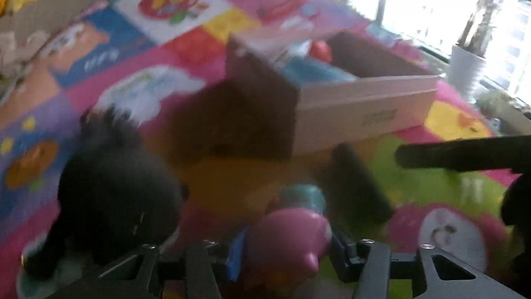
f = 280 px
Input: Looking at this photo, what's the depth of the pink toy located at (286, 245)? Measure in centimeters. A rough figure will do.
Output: ~11 cm
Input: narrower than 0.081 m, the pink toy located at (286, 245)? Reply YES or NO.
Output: YES
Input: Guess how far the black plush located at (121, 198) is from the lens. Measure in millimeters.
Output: ~116 mm
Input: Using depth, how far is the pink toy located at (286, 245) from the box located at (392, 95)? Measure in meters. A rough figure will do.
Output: ~0.20 m
